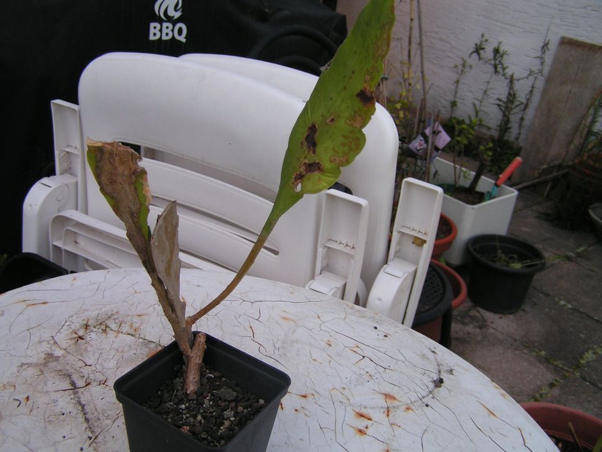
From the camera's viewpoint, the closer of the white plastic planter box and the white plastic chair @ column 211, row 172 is the white plastic chair.
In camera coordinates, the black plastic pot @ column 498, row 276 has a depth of 2.1 metres.
